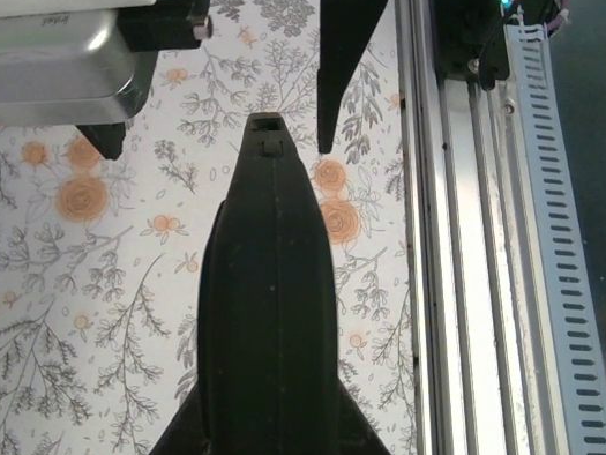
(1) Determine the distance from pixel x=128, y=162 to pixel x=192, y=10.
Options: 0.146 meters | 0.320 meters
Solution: 0.320 meters
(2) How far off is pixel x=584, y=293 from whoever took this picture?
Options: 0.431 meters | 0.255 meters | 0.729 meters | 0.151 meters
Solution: 0.431 meters
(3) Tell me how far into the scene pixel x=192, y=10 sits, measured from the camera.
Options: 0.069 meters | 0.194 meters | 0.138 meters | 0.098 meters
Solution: 0.098 meters
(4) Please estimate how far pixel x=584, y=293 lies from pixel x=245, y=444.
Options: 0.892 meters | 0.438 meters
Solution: 0.438 meters
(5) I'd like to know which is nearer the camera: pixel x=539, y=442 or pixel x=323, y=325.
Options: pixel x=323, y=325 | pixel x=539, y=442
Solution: pixel x=323, y=325
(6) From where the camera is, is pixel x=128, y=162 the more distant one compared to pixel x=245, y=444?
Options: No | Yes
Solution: Yes
